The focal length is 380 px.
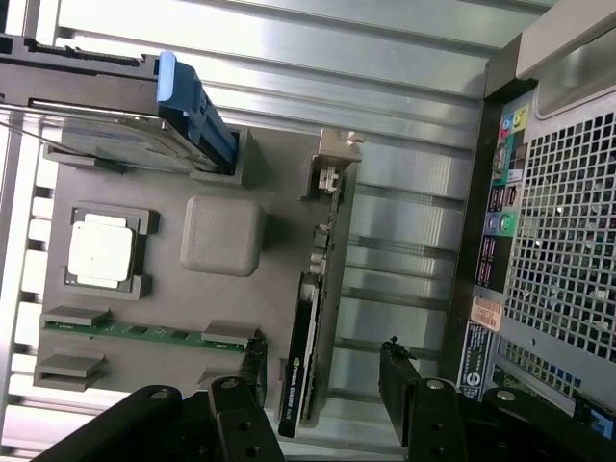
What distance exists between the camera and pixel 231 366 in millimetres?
278

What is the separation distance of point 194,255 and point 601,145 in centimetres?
19.2

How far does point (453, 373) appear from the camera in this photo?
28.0cm

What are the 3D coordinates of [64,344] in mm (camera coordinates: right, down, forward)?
(-178, 80, 275)

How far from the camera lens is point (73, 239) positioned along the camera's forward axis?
0.260 meters

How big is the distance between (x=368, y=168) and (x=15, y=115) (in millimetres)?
216

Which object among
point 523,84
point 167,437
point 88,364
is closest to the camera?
point 167,437

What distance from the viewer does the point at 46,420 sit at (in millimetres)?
288

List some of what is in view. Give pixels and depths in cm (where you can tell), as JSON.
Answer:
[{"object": "silvery metal bracket", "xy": [332, 166]}, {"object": "gpu", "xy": [310, 338], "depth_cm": 20.9}]

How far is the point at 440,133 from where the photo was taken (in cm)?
29.1

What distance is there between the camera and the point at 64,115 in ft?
0.443

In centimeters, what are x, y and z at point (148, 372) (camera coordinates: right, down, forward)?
(-11.7, 10.1, 27.8)

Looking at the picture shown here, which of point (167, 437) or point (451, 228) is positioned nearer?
point (167, 437)

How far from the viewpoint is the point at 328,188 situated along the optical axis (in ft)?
0.668

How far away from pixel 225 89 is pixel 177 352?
7.85 inches

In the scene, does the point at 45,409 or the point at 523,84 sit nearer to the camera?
the point at 523,84

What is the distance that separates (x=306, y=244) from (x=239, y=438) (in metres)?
0.209

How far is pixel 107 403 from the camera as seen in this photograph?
28.7 cm
